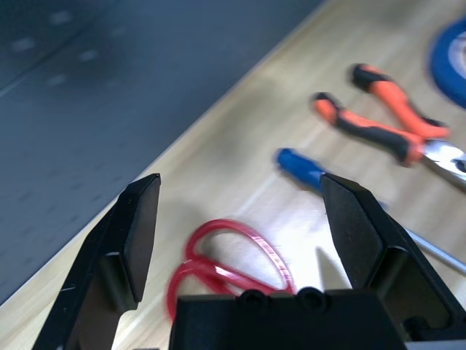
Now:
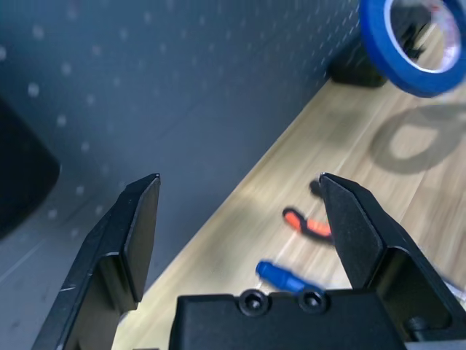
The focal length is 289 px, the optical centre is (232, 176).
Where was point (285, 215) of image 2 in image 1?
[314, 103]
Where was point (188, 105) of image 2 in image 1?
out of view
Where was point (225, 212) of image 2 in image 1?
[242, 93]
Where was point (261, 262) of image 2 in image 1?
[283, 150]
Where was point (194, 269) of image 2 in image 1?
[203, 152]
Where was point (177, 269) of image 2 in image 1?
[183, 151]
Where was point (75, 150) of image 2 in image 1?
out of view
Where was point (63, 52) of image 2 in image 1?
out of view
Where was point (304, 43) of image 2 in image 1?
out of view
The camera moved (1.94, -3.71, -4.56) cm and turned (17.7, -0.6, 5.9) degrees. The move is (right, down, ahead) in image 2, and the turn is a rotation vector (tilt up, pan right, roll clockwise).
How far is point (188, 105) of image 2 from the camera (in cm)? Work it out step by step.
Same point in image 1: out of view, so can't triangulate
Estimated depth ≈ 28.0 cm
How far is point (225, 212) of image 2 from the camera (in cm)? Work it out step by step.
Same point in image 1: (242, 93)
Lens distortion: small
With the camera's turn undone = (242, 93) rotated by (-17.7, 0.6, -5.9) degrees = (241, 184)
Disparity in y = 184 − 212 = -28 px
Pixels from centre = 184 − 176 = 8 px
Depth = (focal length × move down − pixels from centre × move ahead) ÷ disparity = (289 × (-3.71) − 8 × (-4.56)) ÷ (-28) = (-1072.19 − (-36.48)) ÷ (-28) = -1035.71 ÷ (-28) = 37.0 cm
